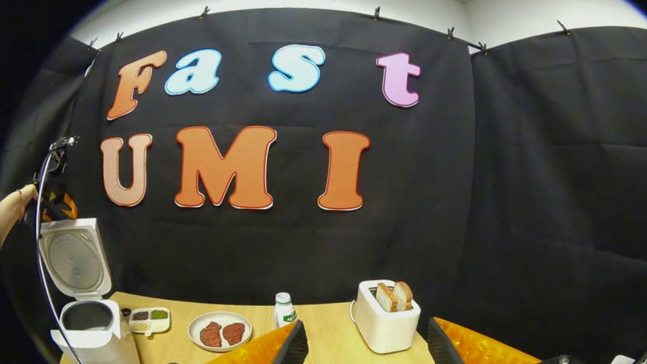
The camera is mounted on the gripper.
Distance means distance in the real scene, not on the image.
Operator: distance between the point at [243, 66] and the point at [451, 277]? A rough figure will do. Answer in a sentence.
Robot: Measured in 3D, the distance from the point at [243, 66] to the point at [451, 277] is 132 cm.
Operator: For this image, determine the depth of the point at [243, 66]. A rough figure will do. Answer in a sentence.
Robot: The point at [243, 66] sits 79 cm from the camera.
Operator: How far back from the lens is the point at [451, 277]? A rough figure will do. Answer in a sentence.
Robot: The point at [451, 277] appears at a camera distance of 95 cm.
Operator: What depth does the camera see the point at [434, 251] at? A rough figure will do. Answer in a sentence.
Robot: The point at [434, 251] sits 93 cm from the camera.
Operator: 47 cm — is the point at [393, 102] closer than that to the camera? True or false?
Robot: False
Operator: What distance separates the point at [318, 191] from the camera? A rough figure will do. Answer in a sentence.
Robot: The picture puts the point at [318, 191] at a depth of 86 cm.
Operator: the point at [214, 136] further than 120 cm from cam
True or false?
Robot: False
